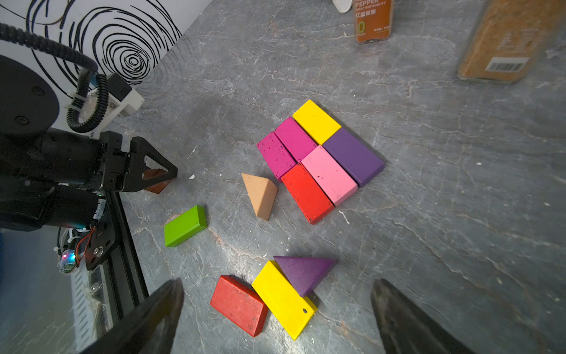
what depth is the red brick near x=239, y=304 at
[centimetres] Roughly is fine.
roughly 20 cm
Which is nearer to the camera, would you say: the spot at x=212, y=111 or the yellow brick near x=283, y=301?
the yellow brick near x=283, y=301
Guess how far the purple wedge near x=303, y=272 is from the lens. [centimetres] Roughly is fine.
roughly 17 cm
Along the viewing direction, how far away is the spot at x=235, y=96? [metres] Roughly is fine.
roughly 0.34 m
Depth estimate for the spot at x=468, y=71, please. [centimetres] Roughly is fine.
roughly 19 cm
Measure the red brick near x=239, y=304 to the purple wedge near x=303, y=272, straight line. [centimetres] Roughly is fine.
roughly 8 cm
